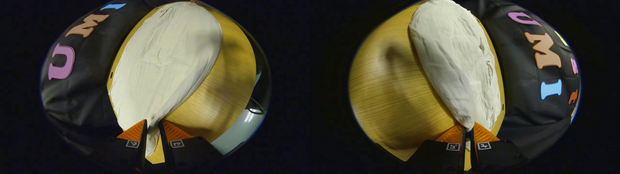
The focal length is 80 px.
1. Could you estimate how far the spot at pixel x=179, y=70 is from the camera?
roughly 0.12 metres
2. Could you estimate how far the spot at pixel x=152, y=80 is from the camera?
roughly 0.16 metres
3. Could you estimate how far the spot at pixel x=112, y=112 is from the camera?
roughly 0.64 metres
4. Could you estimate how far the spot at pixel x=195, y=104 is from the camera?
roughly 0.10 metres
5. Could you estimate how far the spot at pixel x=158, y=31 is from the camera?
roughly 0.16 metres
